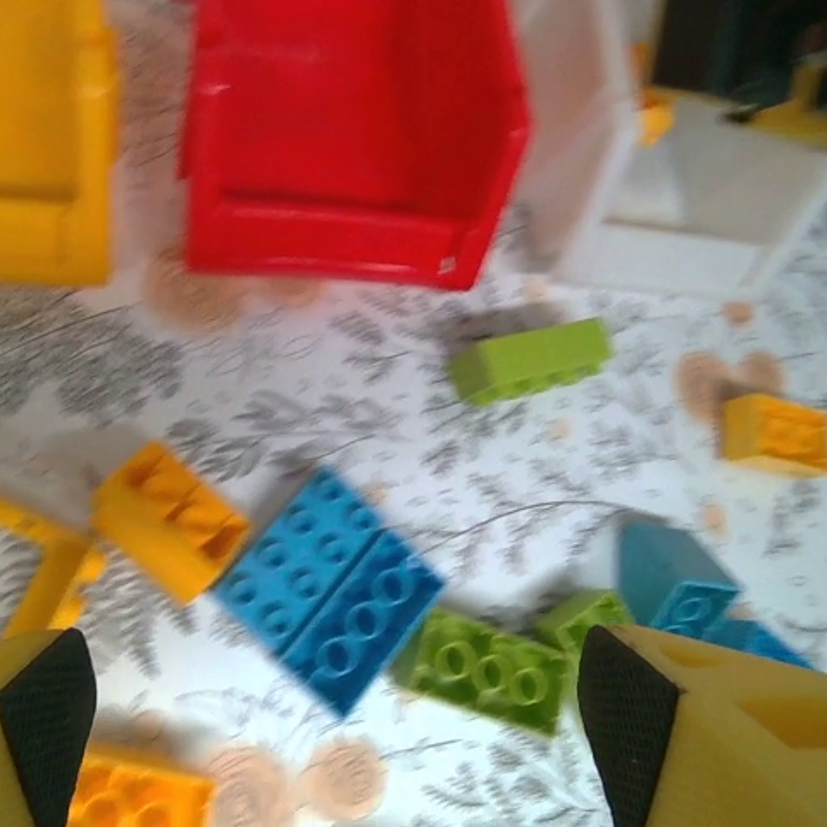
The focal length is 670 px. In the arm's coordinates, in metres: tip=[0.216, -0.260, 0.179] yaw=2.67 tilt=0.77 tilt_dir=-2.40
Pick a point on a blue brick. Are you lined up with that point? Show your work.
Blue brick: pixel (333, 588)
Where the gripper would land if it went straight down: (186, 621)
Gap right in the image ~ 0.050 m
Gap up in the image ~ 0.011 m
Image right, in the arm's axes = (cos(yaw), sin(yaw)) = (cos(2.67), sin(2.67)) = (-0.891, 0.454)
Image up, in the arm's axes = (-sin(yaw), cos(yaw)) = (-0.454, -0.891)
Move = gap right * image right + gap up * image up = 0.050 * (-0.891, 0.454) + 0.011 * (-0.454, -0.891) = (-0.050, 0.013) m
New position = tip + move = (0.216, -0.260) + (-0.050, 0.013) = (0.166, -0.247) m
Length of the move = sqrt((-0.050)**2 + 0.013**2) = 0.052 m
Lined up (within 0.02 m)? 0.052 >= 0.02, so no
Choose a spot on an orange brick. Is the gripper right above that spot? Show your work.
Orange brick: pixel (166, 519)
Where the gripper would land if it went straight down: (186, 621)
Gap right in the image ~ -0.011 m
Gap up in the image ~ 0.033 m
Image right, in the arm's axes = (cos(yaw), sin(yaw)) = (cos(2.67), sin(2.67)) = (-0.891, 0.454)
Image up, in the arm's axes = (-sin(yaw), cos(yaw)) = (-0.454, -0.891)
Move = gap right * image right + gap up * image up = -0.011 * (-0.891, 0.454) + 0.033 * (-0.454, -0.891) = (-0.005, -0.034) m
New position = tip + move = (0.216, -0.260) + (-0.005, -0.034) = (0.211, -0.294) m
Length of the move = sqrt((-0.005)**2 + (-0.034)**2) = 0.034 m
Lined up (within 0.02 m)? 0.034 >= 0.02, so no
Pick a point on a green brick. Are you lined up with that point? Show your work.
Green brick: pixel (488, 669)
Where the gripper would land if it went straight down: (186, 621)
Gap right in the image ~ 0.112 m
Gap up in the image ~ -0.020 m
Image right, in the arm's axes = (cos(yaw), sin(yaw)) = (cos(2.67), sin(2.67)) = (-0.891, 0.454)
Image up, in the arm's axes = (-sin(yaw), cos(yaw)) = (-0.454, -0.891)
Move = gap right * image right + gap up * image up = 0.112 * (-0.891, 0.454) + (-0.020) * (-0.454, -0.891) = (-0.091, 0.069) m
New position = tip + move = (0.216, -0.260) + (-0.091, 0.069) = (0.125, -0.191) m
Length of the move = sqrt((-0.091)**2 + 0.069**2) = 0.114 m
Lined up (within 0.02 m)? 0.114 >= 0.02, so no
